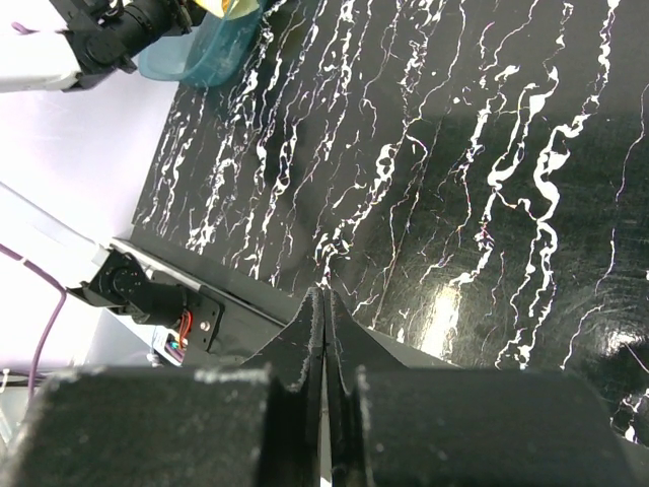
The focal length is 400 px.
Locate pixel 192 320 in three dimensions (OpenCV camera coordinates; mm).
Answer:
(-202, 107, 586)

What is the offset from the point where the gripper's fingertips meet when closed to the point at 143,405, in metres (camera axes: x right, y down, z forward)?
(-0.013, -0.007, -0.117)

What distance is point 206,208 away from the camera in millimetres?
642

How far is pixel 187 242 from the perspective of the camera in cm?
65.3

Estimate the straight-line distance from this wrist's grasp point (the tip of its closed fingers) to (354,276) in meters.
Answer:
0.298

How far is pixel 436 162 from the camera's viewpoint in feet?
1.359

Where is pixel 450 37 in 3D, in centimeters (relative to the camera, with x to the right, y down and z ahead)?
(13.6, -23.4, 43.7)

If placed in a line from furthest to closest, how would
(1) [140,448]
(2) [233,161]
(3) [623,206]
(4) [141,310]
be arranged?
(2) [233,161], (4) [141,310], (3) [623,206], (1) [140,448]

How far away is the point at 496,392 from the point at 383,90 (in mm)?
491

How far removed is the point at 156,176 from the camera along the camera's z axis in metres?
0.761

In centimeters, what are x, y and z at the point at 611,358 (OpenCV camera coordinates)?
(21.2, 8.3, 29.3)

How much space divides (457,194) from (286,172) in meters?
0.247

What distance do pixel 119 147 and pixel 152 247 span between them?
0.224 metres

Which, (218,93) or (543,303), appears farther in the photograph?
(218,93)

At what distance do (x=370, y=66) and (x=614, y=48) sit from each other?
25.7 cm

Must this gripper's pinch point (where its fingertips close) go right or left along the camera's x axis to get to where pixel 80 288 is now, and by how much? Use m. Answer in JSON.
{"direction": "left", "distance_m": 0.305}

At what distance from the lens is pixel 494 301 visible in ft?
1.153

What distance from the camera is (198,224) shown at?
646 millimetres

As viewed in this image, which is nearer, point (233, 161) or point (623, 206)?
point (623, 206)

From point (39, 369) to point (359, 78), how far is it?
796mm

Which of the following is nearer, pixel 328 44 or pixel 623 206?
pixel 623 206

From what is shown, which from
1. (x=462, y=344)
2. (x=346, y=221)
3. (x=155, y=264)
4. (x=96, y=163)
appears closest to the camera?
(x=462, y=344)

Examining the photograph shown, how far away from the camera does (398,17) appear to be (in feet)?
1.600

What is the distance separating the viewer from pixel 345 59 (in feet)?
1.727

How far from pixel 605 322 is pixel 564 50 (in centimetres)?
24.6

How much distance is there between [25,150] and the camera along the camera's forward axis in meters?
0.672

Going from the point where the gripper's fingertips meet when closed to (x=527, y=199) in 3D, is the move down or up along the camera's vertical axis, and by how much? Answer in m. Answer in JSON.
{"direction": "up", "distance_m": 0.063}
